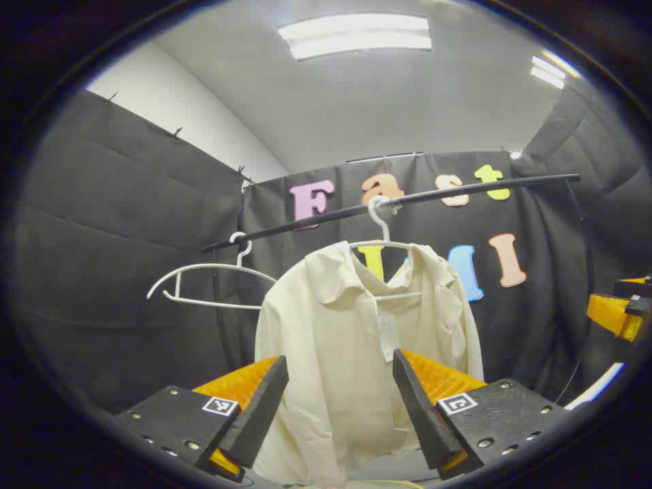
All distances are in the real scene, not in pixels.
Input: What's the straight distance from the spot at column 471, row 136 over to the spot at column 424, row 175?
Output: Looks like 71.8 inches.
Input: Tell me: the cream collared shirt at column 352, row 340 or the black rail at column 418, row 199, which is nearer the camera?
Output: The cream collared shirt, by the look of it.
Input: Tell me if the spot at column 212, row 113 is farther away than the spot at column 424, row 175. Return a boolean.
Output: True
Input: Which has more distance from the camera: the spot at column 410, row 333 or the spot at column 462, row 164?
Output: I'd go with the spot at column 462, row 164.
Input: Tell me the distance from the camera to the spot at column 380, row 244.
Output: Depth: 14.5 inches.
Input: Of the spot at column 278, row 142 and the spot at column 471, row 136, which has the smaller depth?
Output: The spot at column 471, row 136 is nearer the lens.
